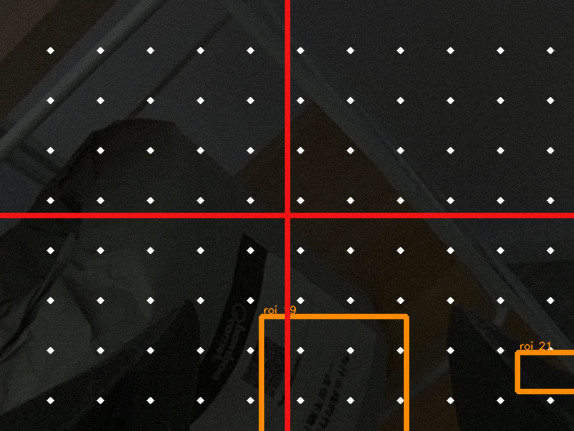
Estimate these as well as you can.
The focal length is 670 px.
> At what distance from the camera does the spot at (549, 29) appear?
374 millimetres.
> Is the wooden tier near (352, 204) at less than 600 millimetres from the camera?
yes
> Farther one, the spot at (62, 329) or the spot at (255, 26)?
The spot at (62, 329) is more distant.
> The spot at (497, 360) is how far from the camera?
Its depth is about 108 millimetres.
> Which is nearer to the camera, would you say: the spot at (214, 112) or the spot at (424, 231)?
The spot at (424, 231), it seems.
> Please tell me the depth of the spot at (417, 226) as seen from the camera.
Looks like 269 millimetres.
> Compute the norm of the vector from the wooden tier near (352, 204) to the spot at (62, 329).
Roughly 156 millimetres.
